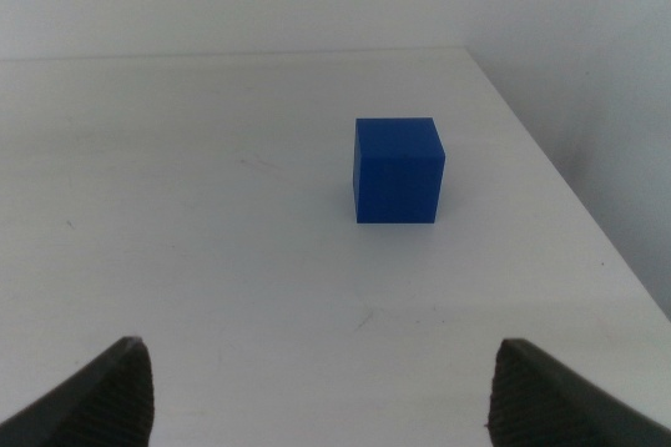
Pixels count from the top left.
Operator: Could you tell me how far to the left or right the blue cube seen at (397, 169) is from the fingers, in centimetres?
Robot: 5.5 centimetres right
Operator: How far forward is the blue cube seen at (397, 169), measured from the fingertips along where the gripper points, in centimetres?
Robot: 23.5 centimetres
